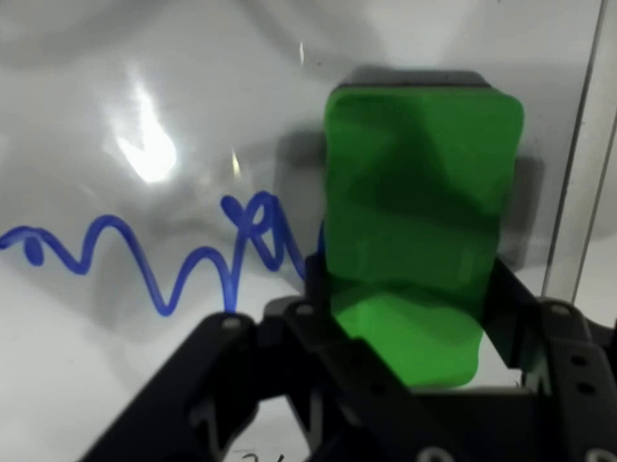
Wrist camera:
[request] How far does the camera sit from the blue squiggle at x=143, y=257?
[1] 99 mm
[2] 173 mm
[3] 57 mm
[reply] [2]
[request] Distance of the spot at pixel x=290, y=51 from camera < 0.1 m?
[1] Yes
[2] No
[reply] [2]
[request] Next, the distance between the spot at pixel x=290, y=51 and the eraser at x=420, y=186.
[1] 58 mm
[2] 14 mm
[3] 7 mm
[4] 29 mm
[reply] [1]
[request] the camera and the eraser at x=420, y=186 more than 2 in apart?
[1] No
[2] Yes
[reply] [2]
